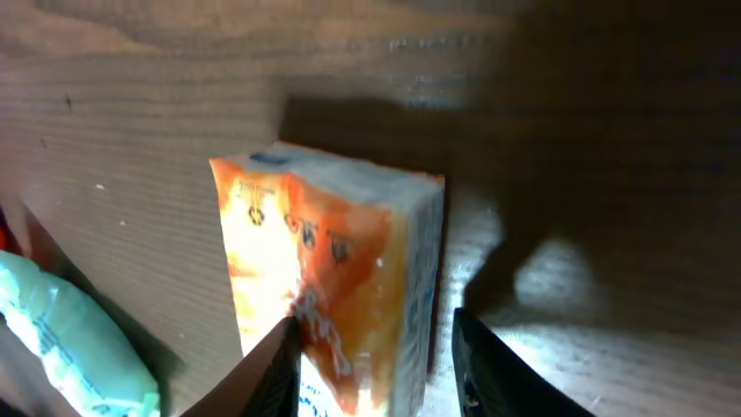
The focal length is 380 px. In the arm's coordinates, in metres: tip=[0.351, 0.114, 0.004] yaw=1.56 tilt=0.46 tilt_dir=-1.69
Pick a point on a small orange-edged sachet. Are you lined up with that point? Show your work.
Small orange-edged sachet: at (332, 218)
Where the gripper would land: (366, 344)
Offset right in the image ~ -0.002 m
Offset up in the image ~ 0.039 m
Image right, in the arm's axes = (cos(yaw), sin(yaw)) = (cos(1.56), sin(1.56)) = (0.011, 1.000)
Image up, in the arm's axes = (-sin(yaw), cos(yaw)) = (-1.000, 0.011)
Move = offset right * image right + offset up * image up = -0.002 * (0.011, 1.000) + 0.039 * (-1.000, 0.011) = (-0.039, -0.002) m
New position = tip + move = (0.351, 0.114) + (-0.039, -0.002) = (0.312, 0.112) m
Length of the move = sqrt((-0.039)**2 + (-0.002)**2) = 0.039 m
Lined up (within 0.02 m)? 0.039 >= 0.02, so no
